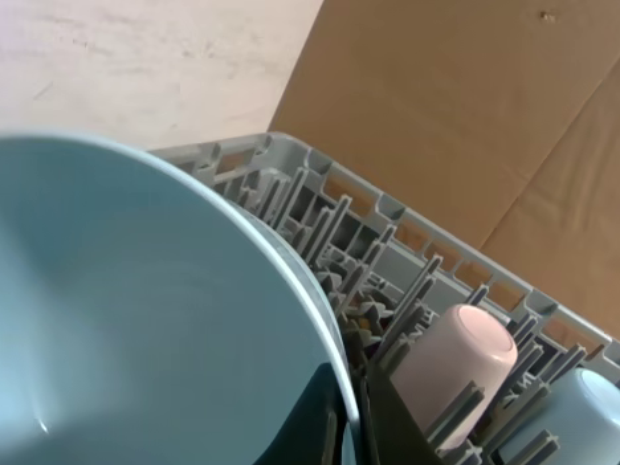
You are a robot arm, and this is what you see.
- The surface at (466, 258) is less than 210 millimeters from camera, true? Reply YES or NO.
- NO.
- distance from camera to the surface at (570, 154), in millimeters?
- It's about 600 millimeters away.
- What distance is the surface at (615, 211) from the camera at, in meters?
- Approximately 0.600 meters.
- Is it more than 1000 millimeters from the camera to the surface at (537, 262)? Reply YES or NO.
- NO.
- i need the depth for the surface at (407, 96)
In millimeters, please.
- I'd say 660 millimeters.
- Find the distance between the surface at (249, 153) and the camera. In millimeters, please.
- Maybe 438 millimeters.
